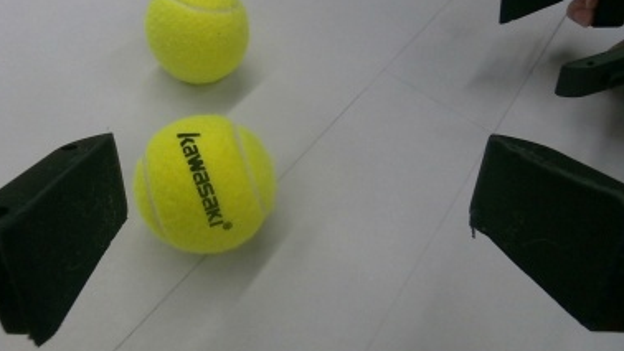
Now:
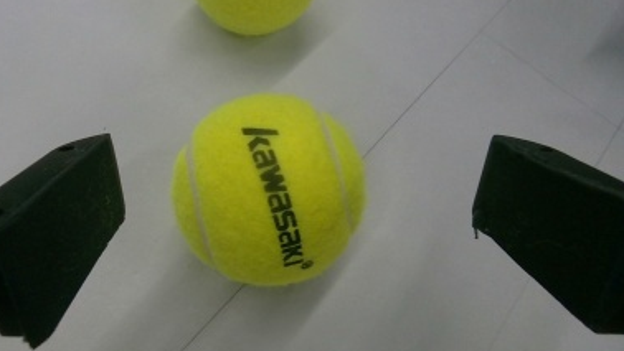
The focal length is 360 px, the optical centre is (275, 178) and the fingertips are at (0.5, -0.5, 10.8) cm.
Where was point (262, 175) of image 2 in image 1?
[188, 161]
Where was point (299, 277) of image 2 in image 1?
[228, 242]
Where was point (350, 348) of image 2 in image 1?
[281, 308]
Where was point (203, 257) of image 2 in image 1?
[156, 229]
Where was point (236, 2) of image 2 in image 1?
[184, 59]
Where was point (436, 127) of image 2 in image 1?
[350, 142]
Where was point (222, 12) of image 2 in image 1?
[175, 67]
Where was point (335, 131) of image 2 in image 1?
[245, 135]
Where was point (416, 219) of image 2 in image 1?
[333, 210]
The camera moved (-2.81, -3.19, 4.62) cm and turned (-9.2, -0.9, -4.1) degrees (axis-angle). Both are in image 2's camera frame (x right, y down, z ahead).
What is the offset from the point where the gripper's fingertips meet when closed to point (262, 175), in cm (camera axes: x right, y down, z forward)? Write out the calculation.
Same point in image 1: (188, 161)
Lens distortion: small
With the camera's turn undone = (188, 161) rotated by (9.2, 0.9, 4.1) degrees = (196, 96)
Parallax in y = 96 - 175 = -79 px
Pixels from centre = 96 - 178 = -82 px
Depth = (focal length * move down - pixels from centre * move ahead) / parallax = (360 * (-3.19) - (-82) * 4.62) / (-79) = (-1148.4 - (-378.84)) / (-79) = -769.56 / (-79) = 9.7 cm
Right of the camera = (x - centre x) * depth / focal length = (262 - 275) * 9.7 / 360 = -0.4 cm
Down from the camera = (y - centre y) * depth / focal length = (175 - 178) * 9.7 / 360 = -0.1 cm
From the fingertips = (right, down, depth) - fingertips = (-0.4, -0.1, 9.7) - (0.5, -0.5, 10.8) = (-0.9, 0.4, -1.1) cm
Between the fingers? yes
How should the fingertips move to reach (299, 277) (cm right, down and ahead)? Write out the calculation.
Same point in image 1: (228, 242)
Lens distortion: small
With the camera's turn undone = (228, 242) rotated by (9.2, 0.9, 4.1) degrees = (232, 180)
Parallax in y = 180 - 277 = -97 px
Pixels from centre = 180 - 178 = 2 px
Depth = (focal length * move down - pixels from centre * move ahead) / parallax = (360 * (-3.19) - 2 * 4.62) / (-97) = (-1148.4 - 9.24) / (-97) = -1157.64 / (-97) = 11.9 cm
Right of the camera = (x - centre x) * depth / focal length = (299 - 275) * 11.9 / 360 = 0.8 cm
Down from the camera = (y - centre y) * depth / focal length = (277 - 178) * 11.9 / 360 = 3.3 cm
From the fingertips = (right, down, depth) - fingertips = (0.8, 3.3, 11.9) - (0.5, -0.5, 10.8) = (0.3, 3.8, 1.1) cm
Between the fingers? no
